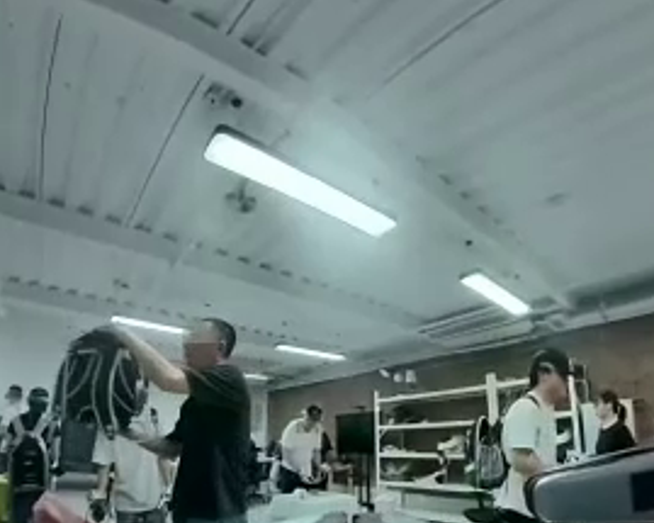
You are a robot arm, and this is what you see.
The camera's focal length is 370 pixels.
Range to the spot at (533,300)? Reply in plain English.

Somewhere near 3.97m.

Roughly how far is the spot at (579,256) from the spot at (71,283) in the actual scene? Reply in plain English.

5.62m or so.

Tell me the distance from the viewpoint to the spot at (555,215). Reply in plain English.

Approximately 2.68m.

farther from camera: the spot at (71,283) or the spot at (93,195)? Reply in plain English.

That's the spot at (71,283).

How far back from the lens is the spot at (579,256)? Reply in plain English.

Estimated at 3.17m.

